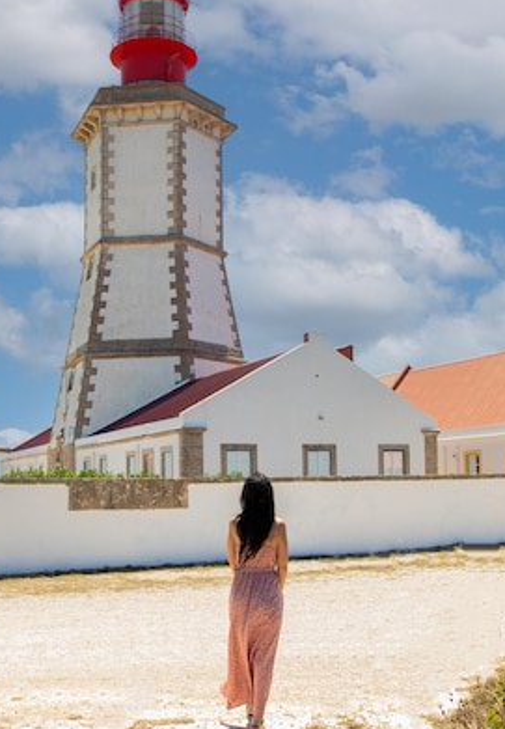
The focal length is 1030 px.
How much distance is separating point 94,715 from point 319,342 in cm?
1797

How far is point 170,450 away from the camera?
78.6 ft

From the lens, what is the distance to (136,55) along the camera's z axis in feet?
106

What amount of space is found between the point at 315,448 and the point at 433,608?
38.1 feet

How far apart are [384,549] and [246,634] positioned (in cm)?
1435

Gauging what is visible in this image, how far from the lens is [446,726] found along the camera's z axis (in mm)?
6836

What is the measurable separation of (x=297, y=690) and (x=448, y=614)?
4806 millimetres

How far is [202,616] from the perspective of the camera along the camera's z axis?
42.1 ft

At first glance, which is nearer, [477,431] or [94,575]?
[94,575]

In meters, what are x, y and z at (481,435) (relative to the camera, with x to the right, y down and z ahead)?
(7.05, 2.16, 32.45)

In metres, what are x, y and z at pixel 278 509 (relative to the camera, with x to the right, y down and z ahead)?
(0.48, 2.72, 19.69)

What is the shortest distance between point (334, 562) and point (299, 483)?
1590mm

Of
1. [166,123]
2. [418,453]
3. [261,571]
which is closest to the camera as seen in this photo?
[261,571]

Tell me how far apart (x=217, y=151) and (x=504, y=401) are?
1195 centimetres

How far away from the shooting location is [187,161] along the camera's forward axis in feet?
101

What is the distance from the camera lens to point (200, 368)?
98.9 ft

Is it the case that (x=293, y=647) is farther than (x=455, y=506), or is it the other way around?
(x=455, y=506)

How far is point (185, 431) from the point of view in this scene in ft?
75.7

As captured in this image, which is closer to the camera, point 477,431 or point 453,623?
point 453,623

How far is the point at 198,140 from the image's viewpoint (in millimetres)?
31477

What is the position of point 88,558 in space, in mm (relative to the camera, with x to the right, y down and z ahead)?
(-2883, 3392, 18236)

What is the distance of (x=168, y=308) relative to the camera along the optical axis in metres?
30.0

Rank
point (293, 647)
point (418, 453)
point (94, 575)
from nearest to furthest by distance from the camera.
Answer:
point (293, 647) < point (94, 575) < point (418, 453)
